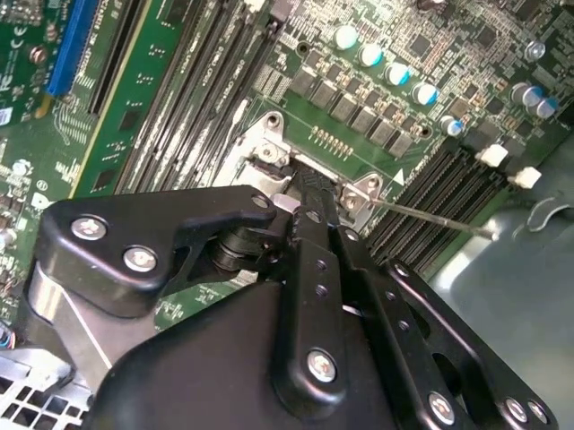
What distance separates the surface at (288,43) from the camera?
about 146 millimetres
What depth would a depth sensor at the camera report for the surface at (206,69)?
about 149 millimetres
Camera-to-surface at (308,33) range?
about 144 millimetres
Which one is more distant from the lens: the surface at (471,26) or the surface at (89,339)?
the surface at (471,26)
Please tell me the depth of the surface at (55,186) as seen from the camera.
about 176 millimetres
Tell me how far into the scene the surface at (478,210) sits, measured from the camera.
about 175 millimetres
